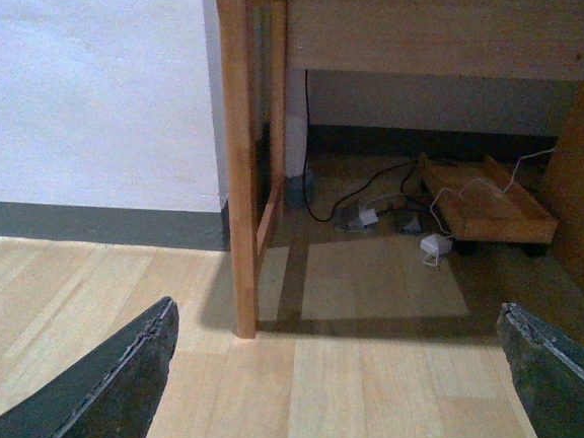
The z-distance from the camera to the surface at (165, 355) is 9.3 centimeters.
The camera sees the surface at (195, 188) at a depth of 99.9 centimeters.
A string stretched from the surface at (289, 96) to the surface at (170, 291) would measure 56.9 centimeters.
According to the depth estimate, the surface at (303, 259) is 96.8 centimeters from the camera.
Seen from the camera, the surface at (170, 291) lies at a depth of 88.1 centimeters.
